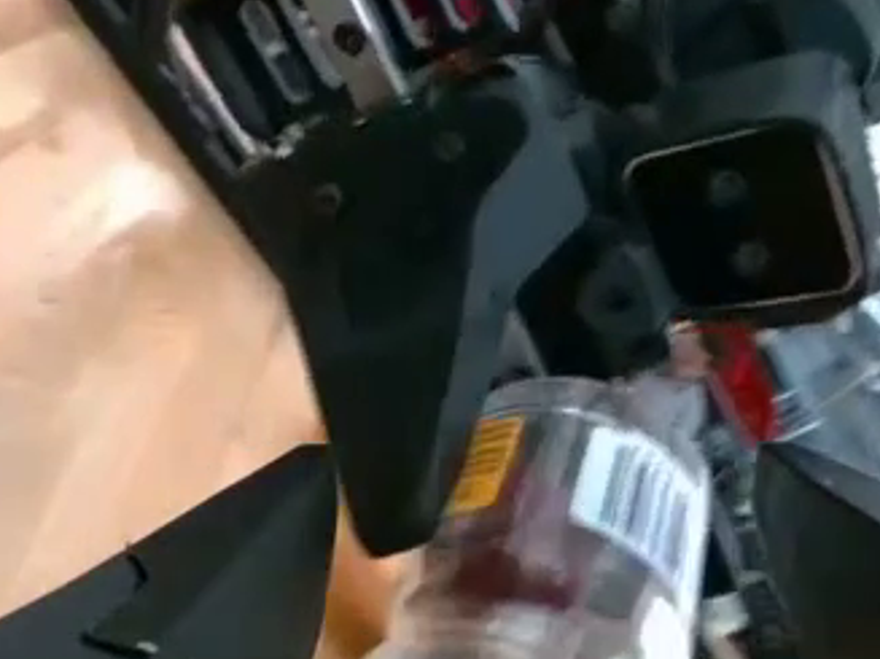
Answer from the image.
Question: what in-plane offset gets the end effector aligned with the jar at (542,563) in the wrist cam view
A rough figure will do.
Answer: Left 0 mm; down 10 mm

